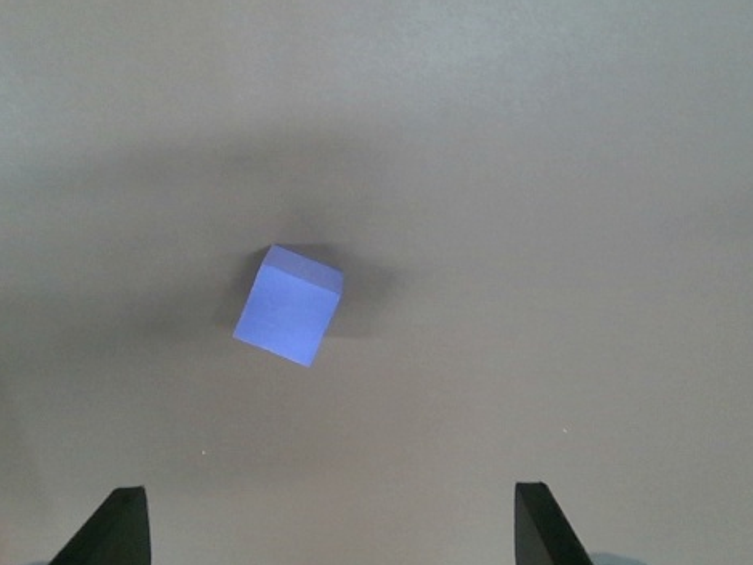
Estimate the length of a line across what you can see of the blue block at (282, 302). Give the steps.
Actual span ≈ 5.8 cm
Endpoints: (252, 290), (330, 321)
Span in the image = √((330 − 252)² + (321 − 290)²) = 84 px
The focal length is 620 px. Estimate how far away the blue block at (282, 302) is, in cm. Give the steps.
Depth = focal length × actual span ÷ span in the image = 620 × 5.8 ÷ 84 = 42.8 cm
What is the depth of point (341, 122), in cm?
45.8
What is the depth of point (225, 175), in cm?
46.8
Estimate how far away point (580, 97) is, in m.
0.453
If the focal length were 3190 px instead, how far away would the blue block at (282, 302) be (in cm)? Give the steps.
Depth = focal length × actual span ÷ span in the image = 3190 × 5.8 ÷ 84 = 220.3 cm
